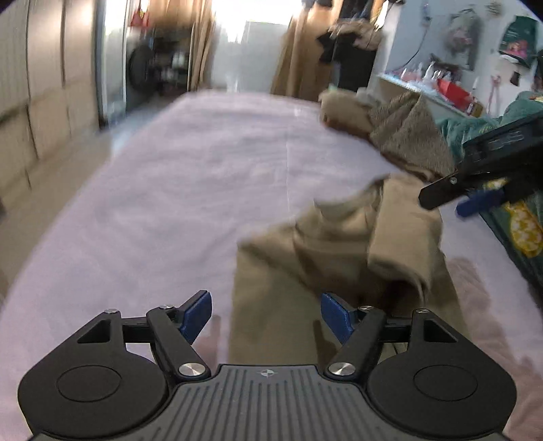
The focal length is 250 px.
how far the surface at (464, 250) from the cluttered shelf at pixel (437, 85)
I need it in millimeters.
1342

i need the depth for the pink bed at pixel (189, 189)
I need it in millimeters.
311

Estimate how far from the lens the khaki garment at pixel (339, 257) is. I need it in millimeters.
185

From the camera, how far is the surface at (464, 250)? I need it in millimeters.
333

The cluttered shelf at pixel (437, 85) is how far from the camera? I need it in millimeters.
1059

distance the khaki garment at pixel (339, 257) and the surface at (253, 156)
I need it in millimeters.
275

